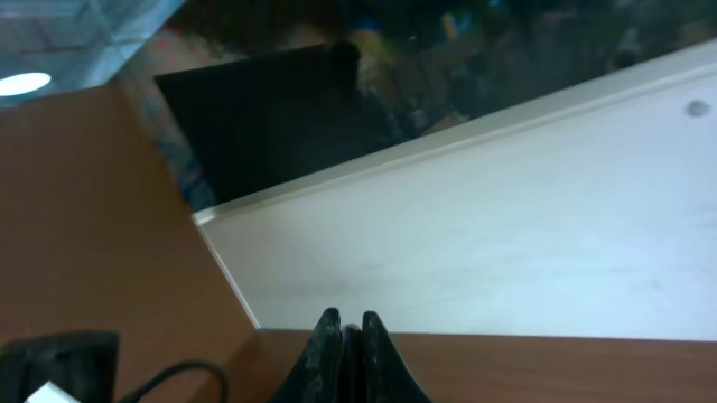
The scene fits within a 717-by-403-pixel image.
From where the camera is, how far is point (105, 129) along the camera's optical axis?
867mm

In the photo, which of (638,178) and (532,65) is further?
(532,65)

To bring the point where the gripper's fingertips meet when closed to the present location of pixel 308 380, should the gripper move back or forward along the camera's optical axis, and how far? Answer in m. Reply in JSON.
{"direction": "back", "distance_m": 0.034}

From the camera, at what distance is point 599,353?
554 millimetres

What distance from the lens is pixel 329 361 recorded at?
6.7 centimetres

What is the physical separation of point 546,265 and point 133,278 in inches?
34.73

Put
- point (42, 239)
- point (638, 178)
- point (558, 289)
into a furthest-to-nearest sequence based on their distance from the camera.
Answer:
1. point (42, 239)
2. point (558, 289)
3. point (638, 178)

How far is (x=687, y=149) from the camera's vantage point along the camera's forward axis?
425 millimetres

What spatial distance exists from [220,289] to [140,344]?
0.230m

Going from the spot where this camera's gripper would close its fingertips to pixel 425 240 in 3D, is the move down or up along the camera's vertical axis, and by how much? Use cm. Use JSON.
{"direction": "down", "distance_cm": 3.9}

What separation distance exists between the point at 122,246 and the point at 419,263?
68.9 centimetres

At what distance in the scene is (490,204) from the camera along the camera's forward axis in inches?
22.69

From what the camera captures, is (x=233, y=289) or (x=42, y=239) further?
(x=233, y=289)

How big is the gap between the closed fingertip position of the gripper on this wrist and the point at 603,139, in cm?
50.0

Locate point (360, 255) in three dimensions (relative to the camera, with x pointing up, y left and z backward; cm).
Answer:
(-11.7, -1.0, -76.5)

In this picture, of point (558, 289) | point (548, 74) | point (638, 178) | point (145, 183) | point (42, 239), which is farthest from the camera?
point (145, 183)

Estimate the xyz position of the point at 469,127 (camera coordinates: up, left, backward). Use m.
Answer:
(0.115, -0.181, -0.575)

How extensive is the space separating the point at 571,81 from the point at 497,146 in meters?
0.133

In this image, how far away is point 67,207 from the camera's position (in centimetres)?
78.3

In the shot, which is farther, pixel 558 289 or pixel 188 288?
pixel 188 288

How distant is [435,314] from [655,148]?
0.461m

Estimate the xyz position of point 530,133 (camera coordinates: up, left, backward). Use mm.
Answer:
(92, -243, -503)

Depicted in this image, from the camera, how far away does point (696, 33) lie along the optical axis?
422mm

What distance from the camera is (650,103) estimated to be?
1.395ft

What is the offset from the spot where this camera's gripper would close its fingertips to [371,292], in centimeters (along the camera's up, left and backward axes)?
(-16.8, -3.5, -70.1)

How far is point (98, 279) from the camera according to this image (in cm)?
80.5

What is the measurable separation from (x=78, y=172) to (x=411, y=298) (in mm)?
784
